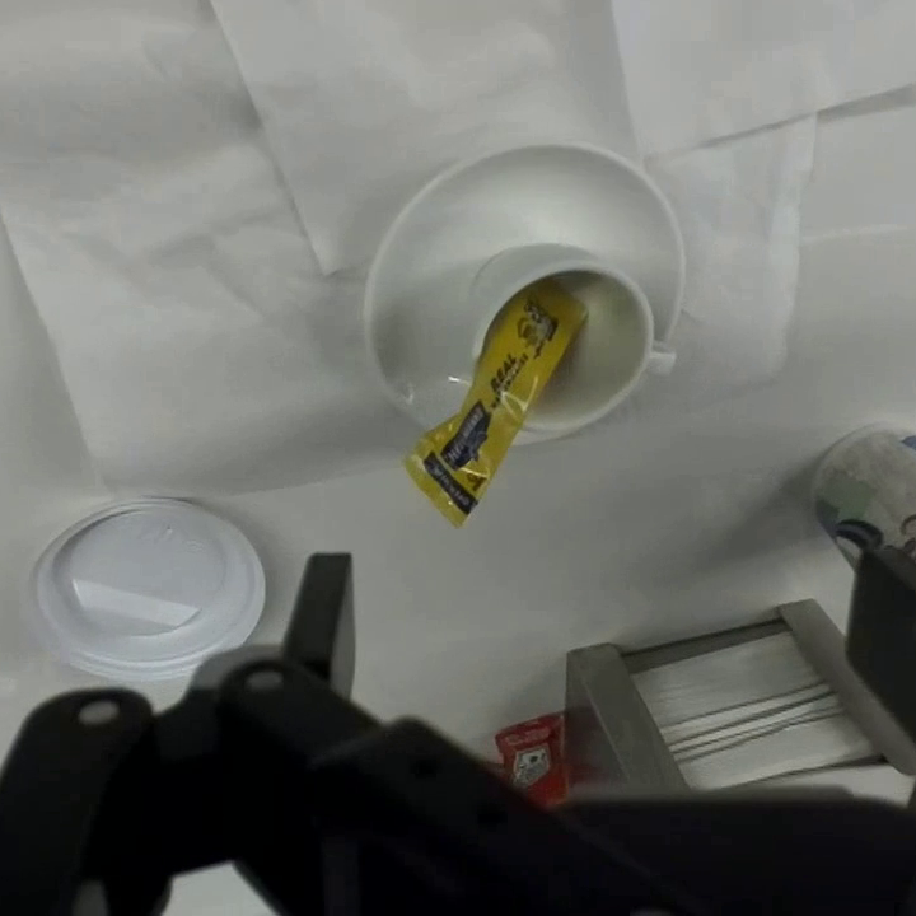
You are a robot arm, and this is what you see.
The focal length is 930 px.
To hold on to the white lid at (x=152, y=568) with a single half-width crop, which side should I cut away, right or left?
Right
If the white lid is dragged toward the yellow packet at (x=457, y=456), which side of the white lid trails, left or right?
Left
